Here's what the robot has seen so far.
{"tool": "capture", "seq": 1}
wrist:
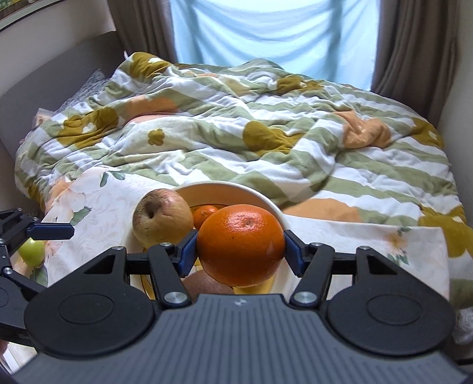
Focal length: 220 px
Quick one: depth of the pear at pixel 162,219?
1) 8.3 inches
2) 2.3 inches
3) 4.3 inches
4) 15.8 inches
1
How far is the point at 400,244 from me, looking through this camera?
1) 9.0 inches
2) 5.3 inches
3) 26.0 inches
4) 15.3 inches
1
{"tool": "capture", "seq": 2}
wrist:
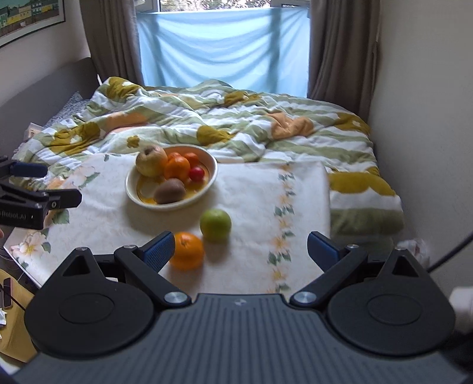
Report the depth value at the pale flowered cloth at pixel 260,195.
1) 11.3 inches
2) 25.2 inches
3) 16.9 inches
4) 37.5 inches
3
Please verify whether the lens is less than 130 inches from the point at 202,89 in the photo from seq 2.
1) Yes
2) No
1
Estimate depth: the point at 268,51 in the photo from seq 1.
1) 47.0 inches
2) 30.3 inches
1
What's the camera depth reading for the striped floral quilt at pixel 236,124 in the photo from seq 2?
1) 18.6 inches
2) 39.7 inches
2
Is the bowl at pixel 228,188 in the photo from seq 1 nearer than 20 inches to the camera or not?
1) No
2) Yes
2
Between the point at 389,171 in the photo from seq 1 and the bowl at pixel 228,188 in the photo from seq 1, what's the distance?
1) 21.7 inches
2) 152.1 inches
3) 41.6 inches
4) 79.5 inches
1
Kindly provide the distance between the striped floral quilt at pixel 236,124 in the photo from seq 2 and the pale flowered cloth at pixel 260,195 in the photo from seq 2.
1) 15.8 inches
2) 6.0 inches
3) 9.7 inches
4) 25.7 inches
4
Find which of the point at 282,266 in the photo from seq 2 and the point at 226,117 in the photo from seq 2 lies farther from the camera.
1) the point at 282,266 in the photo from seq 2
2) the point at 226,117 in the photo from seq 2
2
